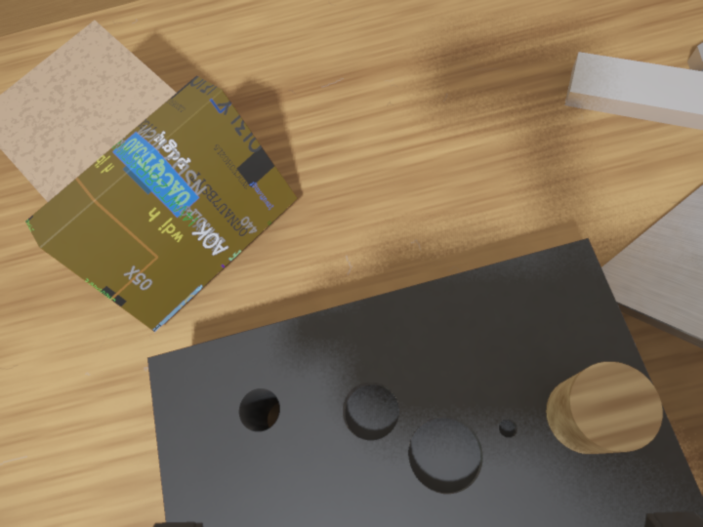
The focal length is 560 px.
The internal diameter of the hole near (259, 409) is 1.9 centimetres.
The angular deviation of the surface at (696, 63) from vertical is 0 deg.
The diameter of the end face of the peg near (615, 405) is 3.0 centimetres.
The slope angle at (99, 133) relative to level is 0 deg.
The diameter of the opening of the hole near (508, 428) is 0.8 centimetres.
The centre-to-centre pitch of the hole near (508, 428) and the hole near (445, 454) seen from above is 2.8 centimetres.
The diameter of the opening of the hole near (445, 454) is 3.1 centimetres.
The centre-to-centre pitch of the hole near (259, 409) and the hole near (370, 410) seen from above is 4.9 centimetres.
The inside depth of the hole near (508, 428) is 0.6 centimetres.
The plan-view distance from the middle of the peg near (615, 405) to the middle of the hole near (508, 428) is 3.2 centimetres.
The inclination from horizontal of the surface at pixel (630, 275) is 45 deg.
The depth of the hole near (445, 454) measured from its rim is 0.9 centimetres.
